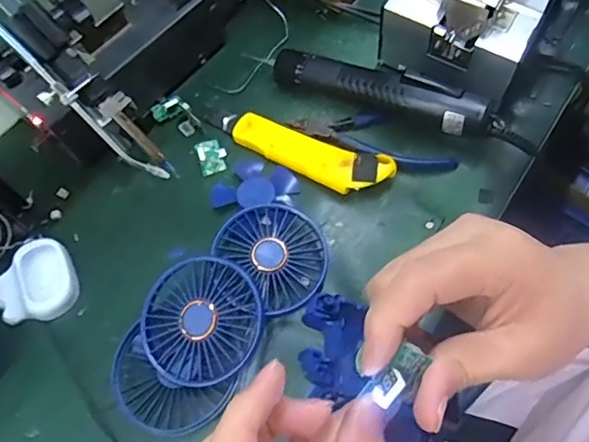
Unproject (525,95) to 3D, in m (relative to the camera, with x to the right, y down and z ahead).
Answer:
(0.216, -0.117, 0.478)

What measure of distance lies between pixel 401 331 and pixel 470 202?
0.865 ft

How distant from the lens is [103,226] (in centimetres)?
47.3

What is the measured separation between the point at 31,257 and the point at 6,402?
10.2cm

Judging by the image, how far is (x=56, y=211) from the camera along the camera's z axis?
47.8 cm

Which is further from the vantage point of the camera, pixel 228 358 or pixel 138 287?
pixel 138 287

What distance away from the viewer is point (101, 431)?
0.409m

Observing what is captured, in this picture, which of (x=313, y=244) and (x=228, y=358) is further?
(x=313, y=244)

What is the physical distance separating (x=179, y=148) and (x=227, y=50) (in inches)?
4.44

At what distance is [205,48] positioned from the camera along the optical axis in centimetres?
51.6

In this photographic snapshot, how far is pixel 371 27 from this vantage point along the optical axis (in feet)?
1.692

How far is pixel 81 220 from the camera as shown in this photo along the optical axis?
0.476 metres

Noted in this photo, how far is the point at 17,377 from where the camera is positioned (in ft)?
1.423

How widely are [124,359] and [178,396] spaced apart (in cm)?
4.6

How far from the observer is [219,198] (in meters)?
0.460

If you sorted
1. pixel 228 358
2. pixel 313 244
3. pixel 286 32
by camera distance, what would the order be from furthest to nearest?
pixel 286 32, pixel 313 244, pixel 228 358

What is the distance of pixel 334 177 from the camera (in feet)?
1.457

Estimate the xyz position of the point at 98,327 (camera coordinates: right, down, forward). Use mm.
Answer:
(-145, 78, 442)

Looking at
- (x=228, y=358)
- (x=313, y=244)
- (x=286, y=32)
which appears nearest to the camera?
(x=228, y=358)

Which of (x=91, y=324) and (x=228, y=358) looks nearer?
(x=228, y=358)

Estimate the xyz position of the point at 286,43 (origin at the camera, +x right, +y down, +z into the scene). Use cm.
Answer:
(-0.7, -17.4, 51.6)

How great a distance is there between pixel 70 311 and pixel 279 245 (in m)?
0.168

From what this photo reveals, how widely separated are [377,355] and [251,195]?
0.256 metres
